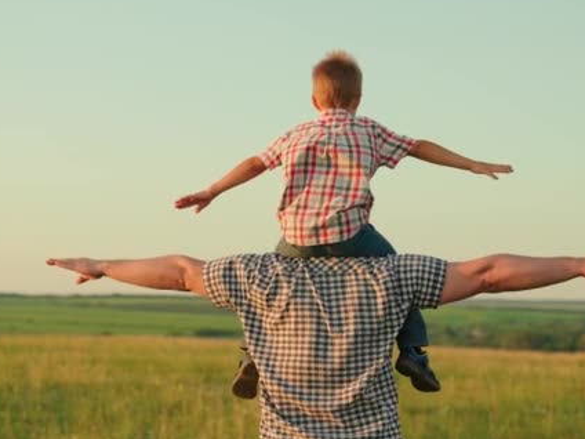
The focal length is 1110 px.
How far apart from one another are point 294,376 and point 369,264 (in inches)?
29.6

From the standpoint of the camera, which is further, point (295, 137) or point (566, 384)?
point (566, 384)

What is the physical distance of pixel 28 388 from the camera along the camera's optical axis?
55.0 feet

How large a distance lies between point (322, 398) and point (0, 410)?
946cm

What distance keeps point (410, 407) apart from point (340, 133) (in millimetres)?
9914

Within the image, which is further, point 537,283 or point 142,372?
point 142,372

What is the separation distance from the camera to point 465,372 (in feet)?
70.8

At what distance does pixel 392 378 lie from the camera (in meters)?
6.42

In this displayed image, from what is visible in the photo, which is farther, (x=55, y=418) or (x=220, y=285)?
(x=55, y=418)

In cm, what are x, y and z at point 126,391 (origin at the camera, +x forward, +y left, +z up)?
(1651, 247, -255)

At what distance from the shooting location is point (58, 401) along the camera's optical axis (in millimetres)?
15643

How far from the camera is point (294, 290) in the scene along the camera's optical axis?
6173 millimetres

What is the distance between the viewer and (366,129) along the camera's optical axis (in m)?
6.45

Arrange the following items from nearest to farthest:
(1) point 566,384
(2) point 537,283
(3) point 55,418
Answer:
1. (2) point 537,283
2. (3) point 55,418
3. (1) point 566,384

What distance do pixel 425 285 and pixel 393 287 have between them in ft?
0.59

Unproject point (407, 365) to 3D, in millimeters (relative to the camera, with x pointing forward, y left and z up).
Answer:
(6356, -658, -832)

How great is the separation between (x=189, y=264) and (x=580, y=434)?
26.4 feet

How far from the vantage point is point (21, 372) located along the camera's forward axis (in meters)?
19.0

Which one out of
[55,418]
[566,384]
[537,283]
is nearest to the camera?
[537,283]

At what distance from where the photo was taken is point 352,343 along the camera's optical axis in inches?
242

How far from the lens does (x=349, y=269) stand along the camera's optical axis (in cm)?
620

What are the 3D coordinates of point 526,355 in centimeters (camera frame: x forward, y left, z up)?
(3097, -651, -378)

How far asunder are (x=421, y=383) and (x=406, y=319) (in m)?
0.40
